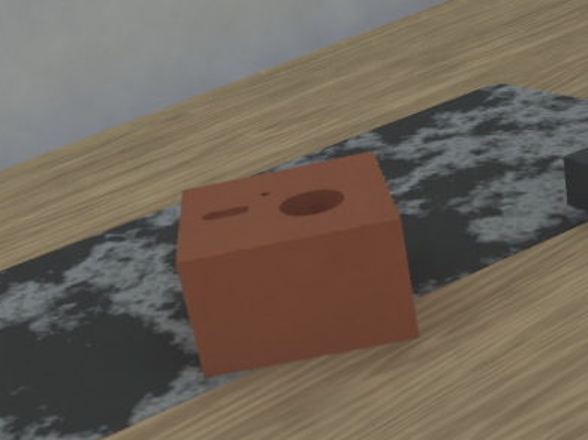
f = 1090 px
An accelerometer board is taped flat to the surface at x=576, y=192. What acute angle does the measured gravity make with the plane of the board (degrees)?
0 degrees.
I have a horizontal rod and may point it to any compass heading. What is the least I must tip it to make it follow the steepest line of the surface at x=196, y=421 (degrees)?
0 degrees.
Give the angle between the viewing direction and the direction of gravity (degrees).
68 degrees.
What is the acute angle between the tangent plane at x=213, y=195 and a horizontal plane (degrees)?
0 degrees.
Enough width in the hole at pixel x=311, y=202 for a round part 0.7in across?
Yes.
